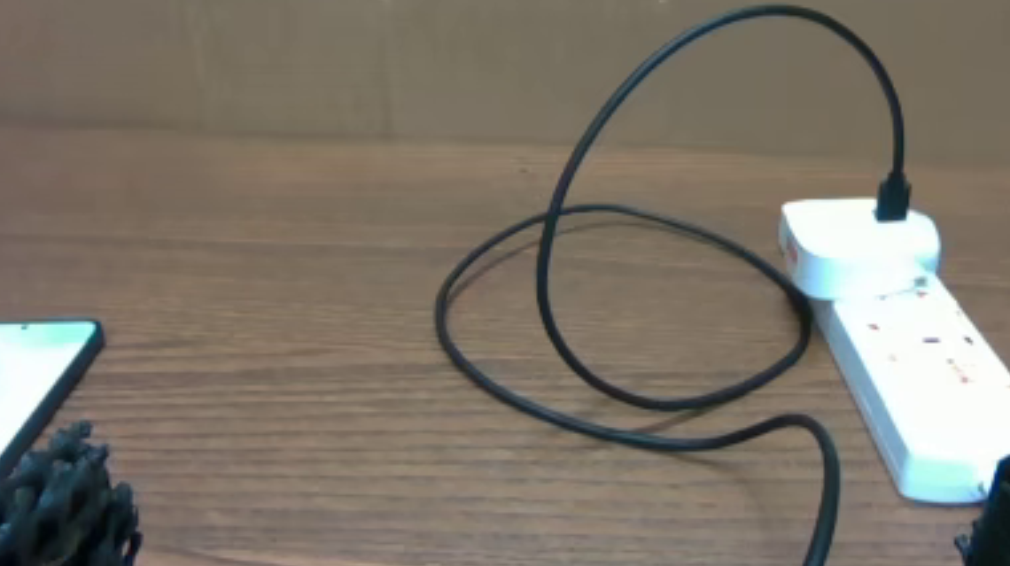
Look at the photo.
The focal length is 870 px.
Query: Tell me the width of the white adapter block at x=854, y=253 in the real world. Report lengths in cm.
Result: 4.5 cm
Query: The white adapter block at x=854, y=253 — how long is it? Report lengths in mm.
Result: Somewhere around 71 mm.
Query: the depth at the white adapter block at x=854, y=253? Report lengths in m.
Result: Around 0.396 m.
